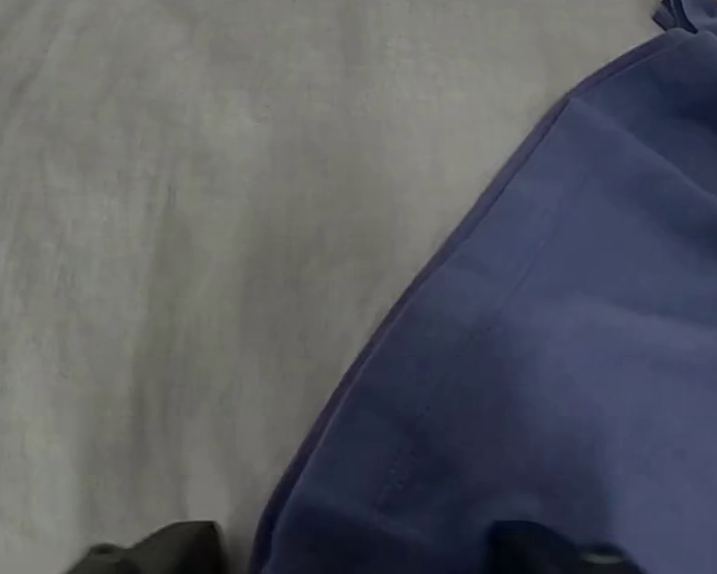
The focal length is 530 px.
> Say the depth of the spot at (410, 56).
About 193 mm.
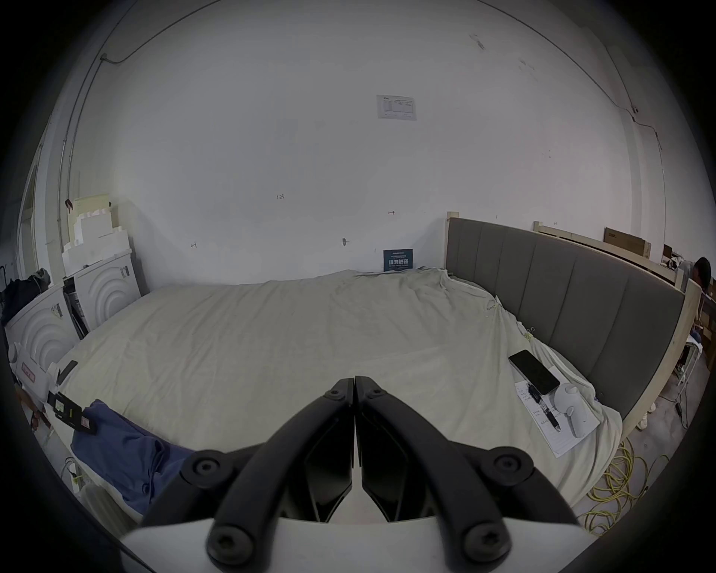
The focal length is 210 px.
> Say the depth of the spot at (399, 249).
About 1228 mm.
